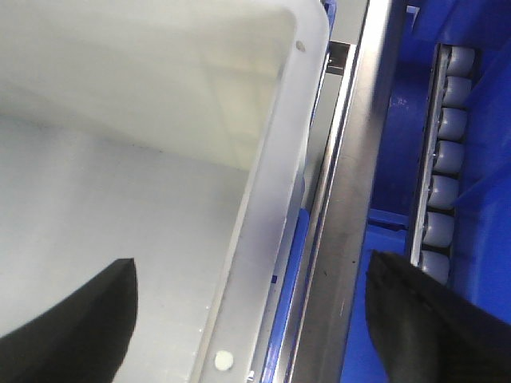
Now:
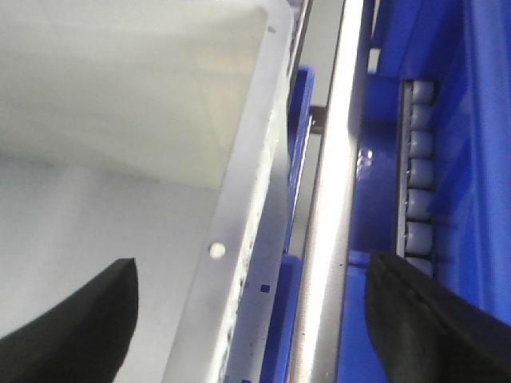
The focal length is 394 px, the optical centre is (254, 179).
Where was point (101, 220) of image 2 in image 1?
[101, 192]
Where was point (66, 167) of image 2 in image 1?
[63, 129]
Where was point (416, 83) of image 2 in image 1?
[455, 49]
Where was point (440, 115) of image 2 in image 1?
[478, 94]
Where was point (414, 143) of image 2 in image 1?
[446, 122]
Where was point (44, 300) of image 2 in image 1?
[45, 274]
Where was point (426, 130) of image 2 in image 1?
[460, 108]
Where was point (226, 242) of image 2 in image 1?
[231, 349]
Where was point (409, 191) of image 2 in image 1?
[430, 178]
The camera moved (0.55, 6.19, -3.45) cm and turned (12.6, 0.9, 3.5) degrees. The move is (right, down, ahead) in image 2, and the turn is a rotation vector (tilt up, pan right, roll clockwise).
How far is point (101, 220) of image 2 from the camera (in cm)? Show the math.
Same point in image 1: (101, 192)
Lens distortion: small
Without the rotation = (101, 192) rotated by (-12.6, -0.9, -3.5) degrees = (92, 291)
Disparity in y = 291 - 220 = 71 px
Pixels from centre = 291 - 179 = 112 px
Depth = (focal length × move down - pixels from centre × move ahead) / disparity = (394 × 6.19 - 112 × (-3.45)) / 71 = (2438.86 - (-386.4)) / 71 = 2825.26 / 71 = 39.8 cm
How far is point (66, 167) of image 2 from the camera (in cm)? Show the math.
Same point in image 1: (63, 129)
Lens distortion: small
Without the rotation = (63, 129) rotated by (-12.6, -0.9, -3.5) degrees = (55, 228)
Disparity in y = 228 - 167 = 61 px
Pixels from centre = 228 - 179 = 49 px
Depth = (focal length × move down - pixels from centre × move ahead) / disparity = (394 × 6.19 - 49 × (-3.45)) / 61 = (2438.86 - (-169.05)) / 61 = 2607.91 / 61 = 42.8 cm
